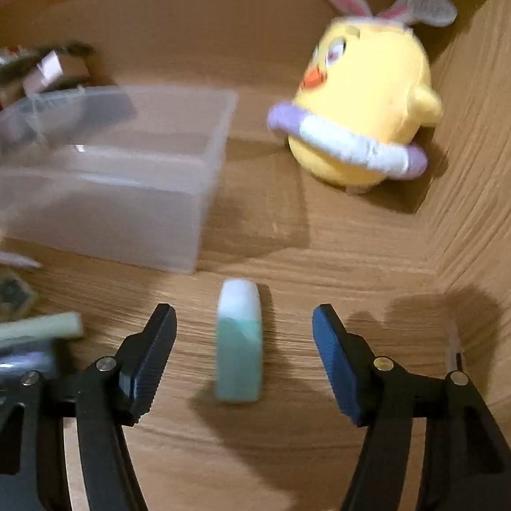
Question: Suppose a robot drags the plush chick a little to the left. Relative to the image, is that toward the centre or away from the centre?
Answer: toward the centre

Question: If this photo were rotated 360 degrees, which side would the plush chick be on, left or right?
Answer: right

